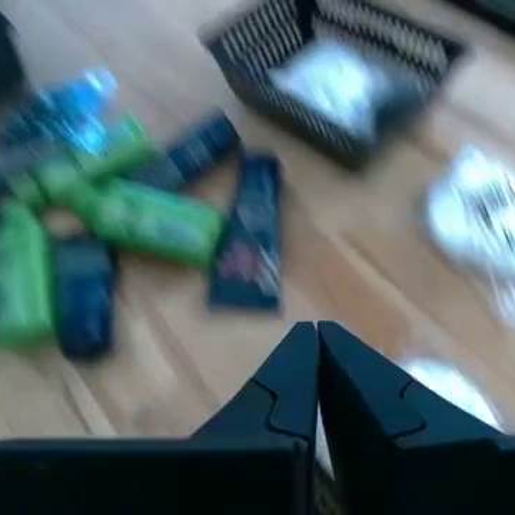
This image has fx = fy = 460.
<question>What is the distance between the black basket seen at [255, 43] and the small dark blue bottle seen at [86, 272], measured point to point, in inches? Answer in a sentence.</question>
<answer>The distance from the black basket seen at [255, 43] to the small dark blue bottle seen at [86, 272] is 8.4 inches.</answer>
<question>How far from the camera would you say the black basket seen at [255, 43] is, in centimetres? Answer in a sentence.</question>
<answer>The range from the camera to the black basket seen at [255, 43] is 35.5 centimetres.</answer>
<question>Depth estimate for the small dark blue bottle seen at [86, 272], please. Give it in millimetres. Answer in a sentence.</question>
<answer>Measured from the camera, the small dark blue bottle seen at [86, 272] is 278 millimetres away.</answer>
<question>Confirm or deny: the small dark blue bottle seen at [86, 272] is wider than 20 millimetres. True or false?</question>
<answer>True.</answer>
